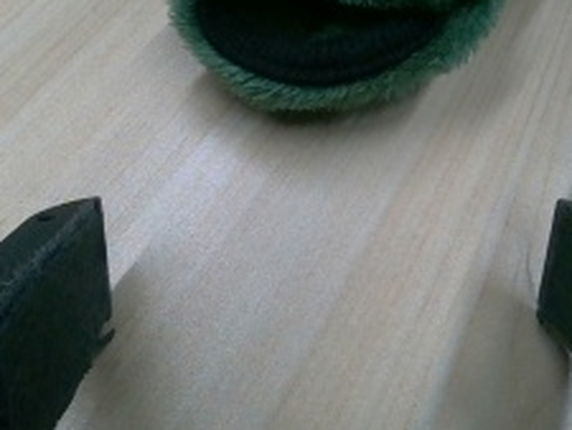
Input: The spot at pixel 415,278 and the spot at pixel 108,52: which one is nearer to the camera?
Output: the spot at pixel 415,278
Input: What's the camera depth reading for the spot at pixel 326,92?
Output: 11.0 cm
Input: what depth is the spot at pixel 31,153 at
Output: 11.8 cm
Input: How far away does the spot at pixel 410,410 sit from the point where this was shot?
Output: 9.7 cm
Input: What distance is the spot at pixel 448,187 from the camera at?
Output: 11.6 cm
Input: Under 30 cm from the camera, the spot at pixel 430,230?
Output: yes
